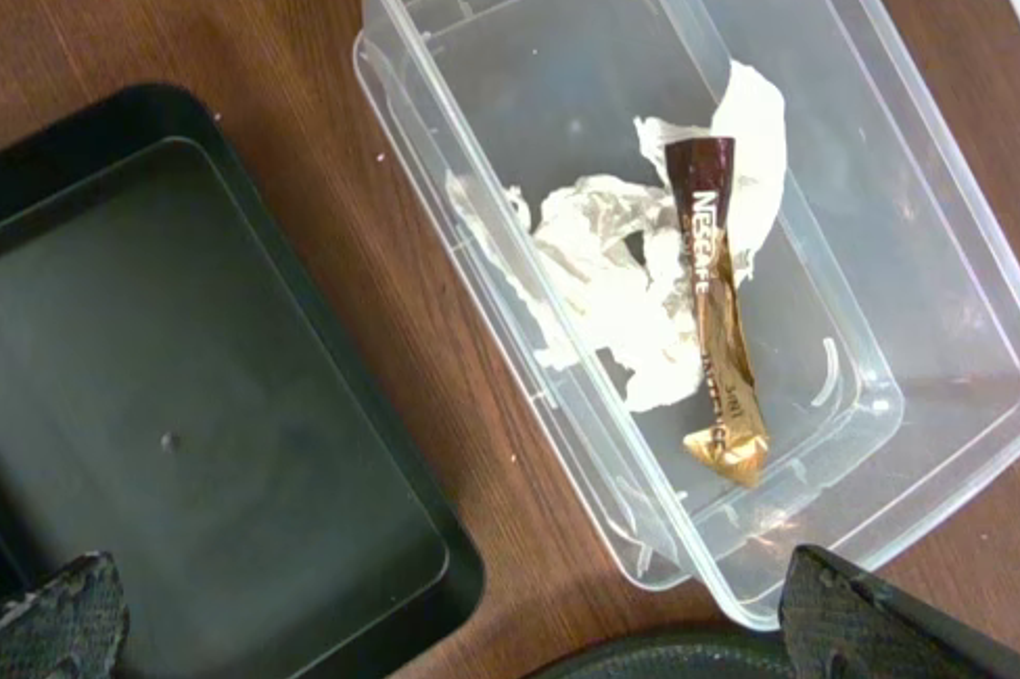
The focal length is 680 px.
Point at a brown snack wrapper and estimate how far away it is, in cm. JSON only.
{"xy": [730, 446], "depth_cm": 33.8}
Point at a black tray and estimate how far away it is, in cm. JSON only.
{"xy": [78, 375], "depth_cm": 30.9}
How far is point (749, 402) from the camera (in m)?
0.336
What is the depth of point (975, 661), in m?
0.062
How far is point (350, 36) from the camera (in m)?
0.342
